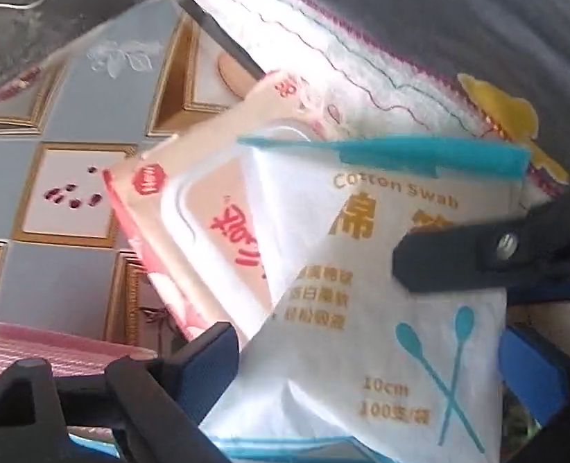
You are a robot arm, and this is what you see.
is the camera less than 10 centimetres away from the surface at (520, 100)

nope

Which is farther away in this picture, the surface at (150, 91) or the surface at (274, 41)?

surface at (150, 91)

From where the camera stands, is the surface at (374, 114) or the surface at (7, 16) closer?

surface at (374, 114)

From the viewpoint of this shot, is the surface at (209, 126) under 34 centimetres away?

yep

